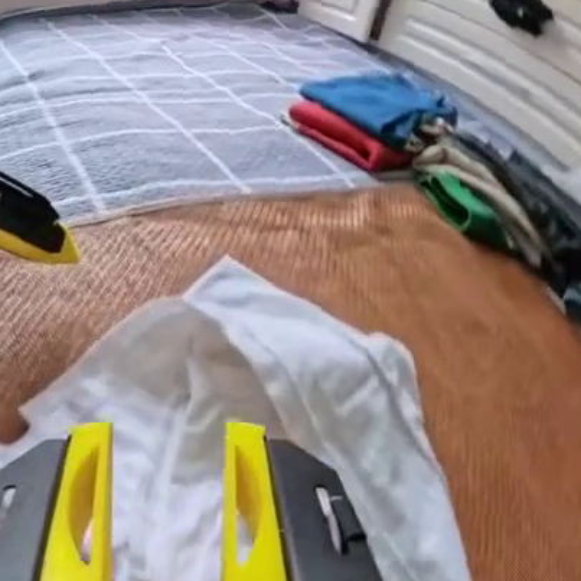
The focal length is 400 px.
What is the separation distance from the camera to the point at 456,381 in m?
0.374

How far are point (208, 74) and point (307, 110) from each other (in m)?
0.297

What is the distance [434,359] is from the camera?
15.13 inches

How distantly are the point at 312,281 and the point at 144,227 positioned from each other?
0.551ft

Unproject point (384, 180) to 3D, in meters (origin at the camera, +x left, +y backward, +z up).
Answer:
(-0.145, -0.635, 0.171)

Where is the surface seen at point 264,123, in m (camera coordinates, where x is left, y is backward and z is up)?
(0.032, -0.685, 0.284)

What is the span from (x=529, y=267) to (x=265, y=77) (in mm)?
656

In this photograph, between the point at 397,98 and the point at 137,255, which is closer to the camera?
the point at 137,255

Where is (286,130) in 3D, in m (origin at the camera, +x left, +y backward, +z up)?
(-0.002, -0.679, 0.267)

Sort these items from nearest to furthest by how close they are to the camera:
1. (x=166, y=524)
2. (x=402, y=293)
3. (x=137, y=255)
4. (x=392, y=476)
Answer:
1. (x=166, y=524)
2. (x=392, y=476)
3. (x=137, y=255)
4. (x=402, y=293)

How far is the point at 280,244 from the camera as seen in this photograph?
1.405 feet

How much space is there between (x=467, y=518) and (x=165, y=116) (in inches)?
25.58

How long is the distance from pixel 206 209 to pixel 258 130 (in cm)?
27.9

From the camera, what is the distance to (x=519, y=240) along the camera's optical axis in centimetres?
61.0

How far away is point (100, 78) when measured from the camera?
2.301 ft

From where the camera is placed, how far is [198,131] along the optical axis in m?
0.597

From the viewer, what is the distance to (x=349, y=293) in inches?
16.03

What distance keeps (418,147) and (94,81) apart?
575 mm

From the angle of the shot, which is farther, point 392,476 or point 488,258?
point 488,258

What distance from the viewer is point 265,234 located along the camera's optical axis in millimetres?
435

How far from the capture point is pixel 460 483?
0.289m

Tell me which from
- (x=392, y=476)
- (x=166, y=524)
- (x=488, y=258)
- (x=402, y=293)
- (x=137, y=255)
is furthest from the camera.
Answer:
(x=488, y=258)

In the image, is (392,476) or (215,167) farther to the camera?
(215,167)
